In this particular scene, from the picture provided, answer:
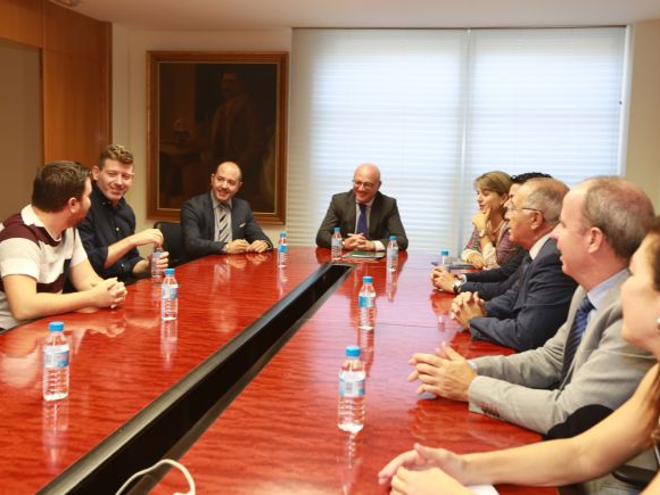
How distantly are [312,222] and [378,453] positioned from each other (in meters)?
5.88

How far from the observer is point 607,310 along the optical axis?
176 cm

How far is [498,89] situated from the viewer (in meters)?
6.96

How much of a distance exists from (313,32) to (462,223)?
240 centimetres

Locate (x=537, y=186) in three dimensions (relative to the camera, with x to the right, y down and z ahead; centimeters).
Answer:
(81, -24, 280)

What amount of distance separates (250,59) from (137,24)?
1159 millimetres

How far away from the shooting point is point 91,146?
701cm

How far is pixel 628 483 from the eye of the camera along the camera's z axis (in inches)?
61.5

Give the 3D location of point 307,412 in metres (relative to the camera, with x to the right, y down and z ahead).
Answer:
(-0.05, 0.40, 1.76)

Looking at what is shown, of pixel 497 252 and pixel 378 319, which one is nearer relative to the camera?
pixel 378 319

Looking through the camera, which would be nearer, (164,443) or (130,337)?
(164,443)

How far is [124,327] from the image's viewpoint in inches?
99.9

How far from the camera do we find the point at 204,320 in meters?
2.74

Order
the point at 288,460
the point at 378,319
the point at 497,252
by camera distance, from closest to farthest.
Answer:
the point at 288,460 < the point at 378,319 < the point at 497,252

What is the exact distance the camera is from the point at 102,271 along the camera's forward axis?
4.06 m

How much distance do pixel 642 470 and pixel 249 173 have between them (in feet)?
19.8

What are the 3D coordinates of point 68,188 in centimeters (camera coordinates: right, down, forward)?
(-101, -23, 277)

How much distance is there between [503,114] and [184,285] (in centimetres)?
447

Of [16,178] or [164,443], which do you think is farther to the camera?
[16,178]

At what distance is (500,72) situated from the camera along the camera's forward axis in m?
6.94

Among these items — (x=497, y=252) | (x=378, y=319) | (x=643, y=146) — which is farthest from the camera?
(x=643, y=146)

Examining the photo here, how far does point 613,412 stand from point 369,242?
11.5 ft

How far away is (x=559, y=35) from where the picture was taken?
681 cm
